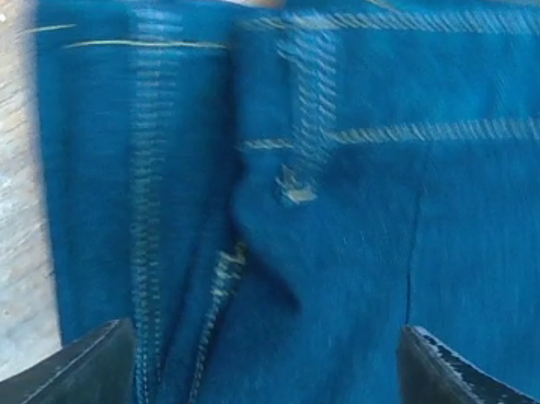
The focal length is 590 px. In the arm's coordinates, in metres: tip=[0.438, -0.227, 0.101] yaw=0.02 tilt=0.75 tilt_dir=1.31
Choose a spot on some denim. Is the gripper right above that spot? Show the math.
Denim: pixel (395, 166)
Going straight down, the gripper lands at: (223, 278)
Error right in the picture ≈ 0.066 m
Error up in the picture ≈ 0.041 m
Picture right, in the arm's axes = (cos(yaw), sin(yaw)) = (cos(0.02), sin(0.02)) = (1.000, 0.020)
Picture up, in the arm's axes = (-sin(yaw), cos(yaw)) = (-0.020, 1.000)
Move = error right · picture right + error up · picture up = 0.066 · (1.000, 0.020) + 0.041 · (-0.020, 1.000) = (0.065, 0.042) m
New position = tip + move = (0.438, -0.227) + (0.065, 0.042) = (0.503, -0.185) m
Length of the move = √(0.065² + 0.042²) = 0.077 m
Lined up (within 0.02 m)? 0.077 ≥ 0.02, so no
